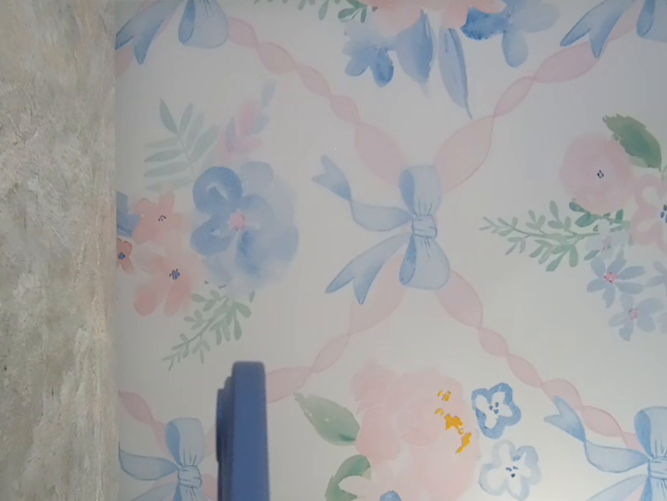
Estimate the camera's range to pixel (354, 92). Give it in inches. 27.0 in
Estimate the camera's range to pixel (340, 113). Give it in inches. 26.8 in
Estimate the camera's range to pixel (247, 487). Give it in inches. 3.6 in
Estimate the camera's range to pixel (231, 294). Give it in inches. 25.1 in
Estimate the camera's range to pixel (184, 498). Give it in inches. 23.6 in
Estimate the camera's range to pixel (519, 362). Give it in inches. 26.7 in
